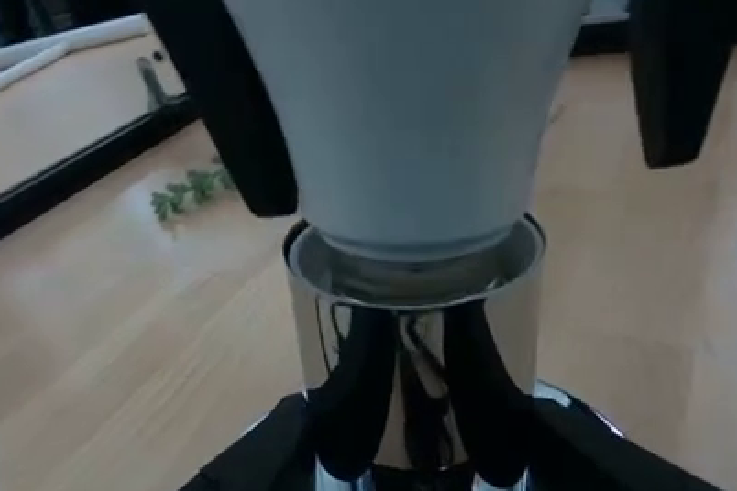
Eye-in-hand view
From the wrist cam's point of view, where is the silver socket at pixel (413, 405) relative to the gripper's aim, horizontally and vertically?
left: 0.4cm and up: 1.7cm
